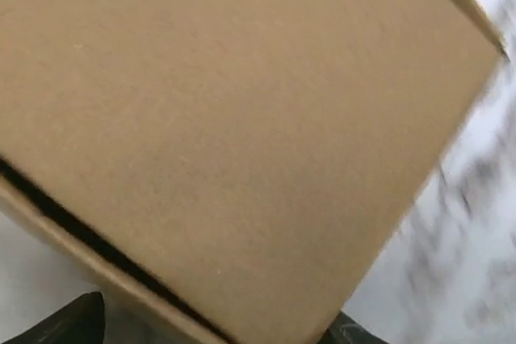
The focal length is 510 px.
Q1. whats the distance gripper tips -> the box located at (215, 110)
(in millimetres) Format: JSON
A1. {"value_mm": 60}

